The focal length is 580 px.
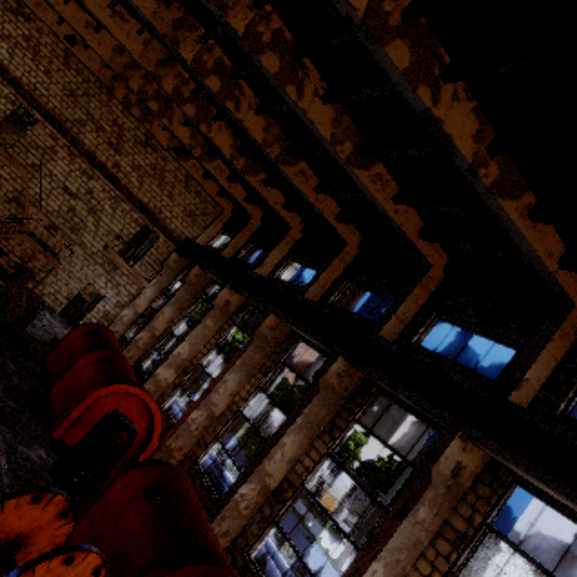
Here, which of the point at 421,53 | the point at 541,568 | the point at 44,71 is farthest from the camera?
the point at 44,71

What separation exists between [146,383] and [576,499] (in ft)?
55.0

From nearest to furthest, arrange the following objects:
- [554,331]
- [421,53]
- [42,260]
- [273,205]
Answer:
[421,53] < [554,331] < [273,205] < [42,260]

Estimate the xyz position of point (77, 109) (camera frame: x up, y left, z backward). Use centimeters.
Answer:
(920, 1090, -2811)

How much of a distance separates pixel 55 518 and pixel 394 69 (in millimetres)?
8600

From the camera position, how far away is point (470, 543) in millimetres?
11694

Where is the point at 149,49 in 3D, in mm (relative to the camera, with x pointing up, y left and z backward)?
(8989, 5235, -20444)

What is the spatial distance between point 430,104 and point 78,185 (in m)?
23.2

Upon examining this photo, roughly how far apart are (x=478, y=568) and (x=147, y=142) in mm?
30917

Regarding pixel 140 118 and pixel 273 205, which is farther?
pixel 140 118

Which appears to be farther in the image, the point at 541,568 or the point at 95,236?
the point at 95,236

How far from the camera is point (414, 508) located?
1191cm

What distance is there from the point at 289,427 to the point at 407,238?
5946 millimetres

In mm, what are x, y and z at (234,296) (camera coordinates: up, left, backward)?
(-220, 2260, -24131)

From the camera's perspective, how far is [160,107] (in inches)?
1000

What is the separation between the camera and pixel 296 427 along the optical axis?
624 inches

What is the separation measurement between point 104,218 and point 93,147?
3776mm

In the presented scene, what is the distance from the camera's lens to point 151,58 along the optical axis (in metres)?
20.5

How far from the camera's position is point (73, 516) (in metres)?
8.04

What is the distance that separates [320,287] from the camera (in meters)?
20.5

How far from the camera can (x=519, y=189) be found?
37.7ft

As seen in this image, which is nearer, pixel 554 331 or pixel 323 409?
pixel 554 331

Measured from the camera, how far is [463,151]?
1074 cm
